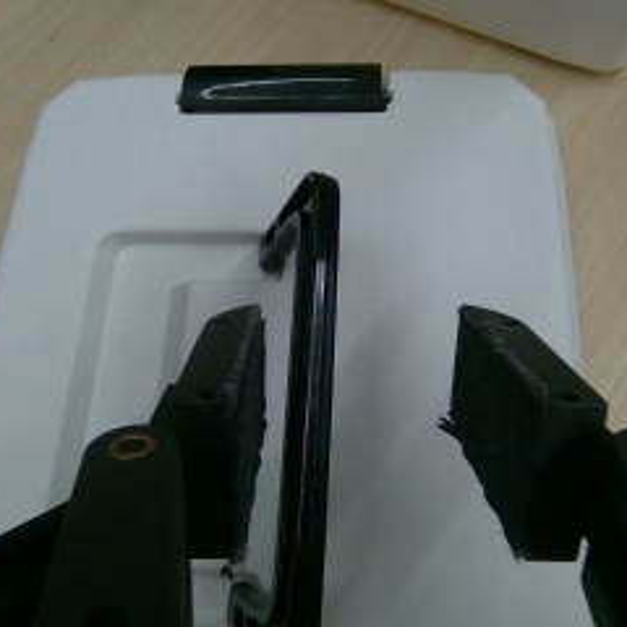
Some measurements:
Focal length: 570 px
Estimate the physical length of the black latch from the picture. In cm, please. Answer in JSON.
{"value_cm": 6.8}
